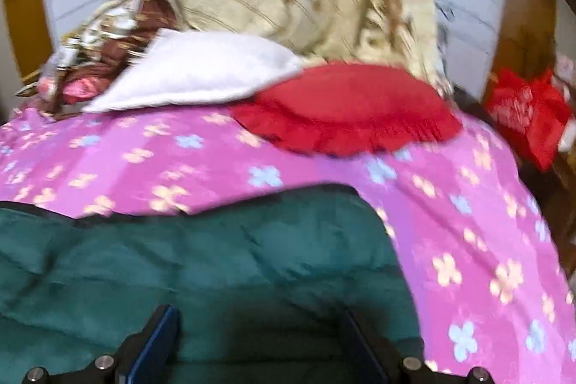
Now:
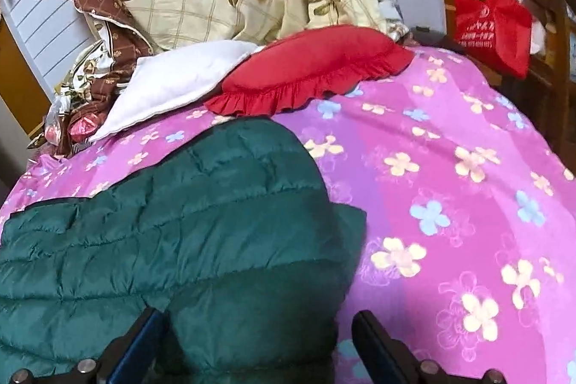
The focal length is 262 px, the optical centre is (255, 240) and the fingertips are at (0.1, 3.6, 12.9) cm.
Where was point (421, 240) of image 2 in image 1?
[452, 365]
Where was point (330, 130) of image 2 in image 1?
[380, 200]
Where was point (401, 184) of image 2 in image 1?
[444, 296]
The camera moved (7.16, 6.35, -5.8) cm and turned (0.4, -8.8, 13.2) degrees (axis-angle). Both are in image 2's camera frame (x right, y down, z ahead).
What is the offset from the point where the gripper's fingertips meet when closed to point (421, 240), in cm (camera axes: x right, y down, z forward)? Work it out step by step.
Same point in image 1: (452, 365)
Lens distortion: too large to triangulate
Depth ≈ 18.3 cm
Right of the camera ≈ 13.6 cm
Down from the camera ≈ 0.0 cm
Offset = (right, down, depth) − fingertips = (13.6, 0.0, 18.3) − (0.1, 3.6, 12.9) = (13.5, -3.6, 5.4) cm
Between the fingers? no
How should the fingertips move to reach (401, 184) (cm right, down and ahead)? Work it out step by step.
Same point in image 1: (444, 296)
Lens distortion: too large to triangulate
Depth ≈ 22.2 cm
Right of the camera ≈ 14.2 cm
Down from the camera ≈ -5.4 cm
Offset = (right, down, depth) − fingertips = (14.2, -5.4, 22.2) − (0.1, 3.6, 12.9) = (14.1, -9.0, 9.3) cm
Between the fingers? no
